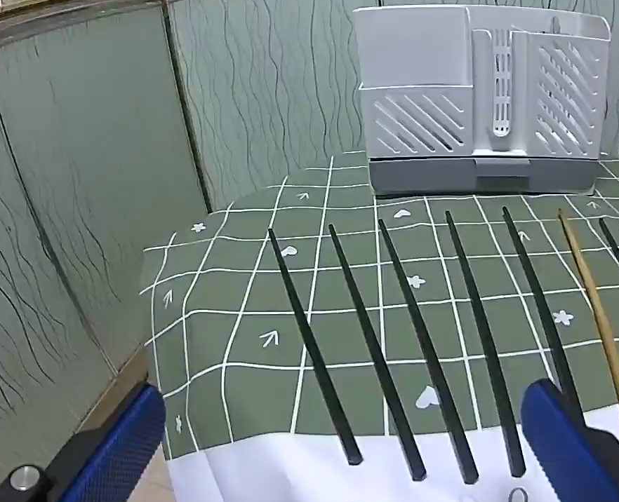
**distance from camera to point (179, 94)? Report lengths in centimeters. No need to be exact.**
90 centimeters

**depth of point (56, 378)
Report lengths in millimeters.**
624 millimeters

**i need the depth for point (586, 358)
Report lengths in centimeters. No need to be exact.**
21 centimeters

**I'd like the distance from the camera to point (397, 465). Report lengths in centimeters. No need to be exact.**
19 centimeters

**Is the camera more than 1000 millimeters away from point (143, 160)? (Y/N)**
N

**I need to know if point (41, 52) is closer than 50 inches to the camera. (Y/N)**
Y

